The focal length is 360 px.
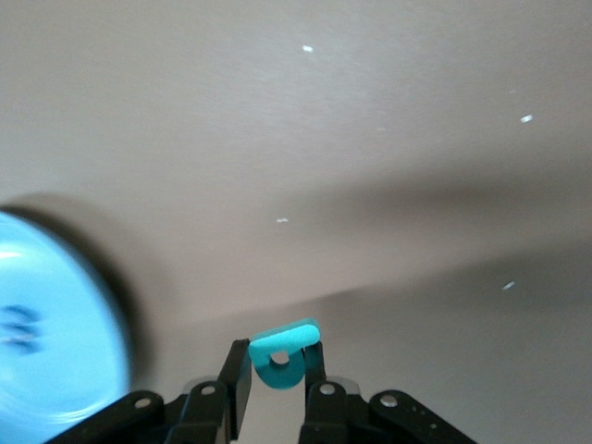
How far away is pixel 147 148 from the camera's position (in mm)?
216

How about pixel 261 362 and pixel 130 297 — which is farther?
pixel 130 297

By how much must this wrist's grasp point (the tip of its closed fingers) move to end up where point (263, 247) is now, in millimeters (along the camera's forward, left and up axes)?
(52, 11, 49)

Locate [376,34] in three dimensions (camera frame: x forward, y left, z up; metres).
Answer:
(0.175, -0.038, 0.094)

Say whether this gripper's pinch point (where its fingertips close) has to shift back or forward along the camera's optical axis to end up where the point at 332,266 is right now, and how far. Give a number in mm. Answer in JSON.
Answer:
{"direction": "forward", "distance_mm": 46}

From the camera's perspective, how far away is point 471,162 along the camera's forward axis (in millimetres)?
181

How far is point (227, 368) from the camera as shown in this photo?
13.5 cm

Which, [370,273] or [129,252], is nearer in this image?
[370,273]

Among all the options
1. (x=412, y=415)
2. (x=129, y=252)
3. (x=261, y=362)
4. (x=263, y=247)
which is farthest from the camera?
(x=129, y=252)

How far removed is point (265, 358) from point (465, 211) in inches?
4.93

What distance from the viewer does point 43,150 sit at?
0.760 ft

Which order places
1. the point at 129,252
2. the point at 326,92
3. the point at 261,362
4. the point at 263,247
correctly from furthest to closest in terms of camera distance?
the point at 129,252, the point at 263,247, the point at 326,92, the point at 261,362

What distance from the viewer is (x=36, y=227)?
8.85 inches

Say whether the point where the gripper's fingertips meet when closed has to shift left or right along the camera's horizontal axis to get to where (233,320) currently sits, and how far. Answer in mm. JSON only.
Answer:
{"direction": "left", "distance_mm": 32}

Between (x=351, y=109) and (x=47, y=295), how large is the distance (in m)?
0.24

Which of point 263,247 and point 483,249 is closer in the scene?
point 483,249

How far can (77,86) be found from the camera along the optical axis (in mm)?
216

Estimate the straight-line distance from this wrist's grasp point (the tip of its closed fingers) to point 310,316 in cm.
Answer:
6.0

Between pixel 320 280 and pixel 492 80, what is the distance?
13.7 cm

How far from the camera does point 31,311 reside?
0.26m

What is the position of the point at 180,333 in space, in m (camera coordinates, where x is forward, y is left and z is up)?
(0.244, 0.080, -0.073)

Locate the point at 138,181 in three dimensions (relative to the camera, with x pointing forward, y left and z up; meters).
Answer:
(0.223, 0.100, 0.028)

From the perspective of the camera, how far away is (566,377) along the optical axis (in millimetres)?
197

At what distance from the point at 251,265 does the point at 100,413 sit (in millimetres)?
124

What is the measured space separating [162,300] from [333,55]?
0.18m

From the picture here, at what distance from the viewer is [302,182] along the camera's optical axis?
0.661 feet

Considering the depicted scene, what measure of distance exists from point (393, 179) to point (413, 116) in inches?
1.32
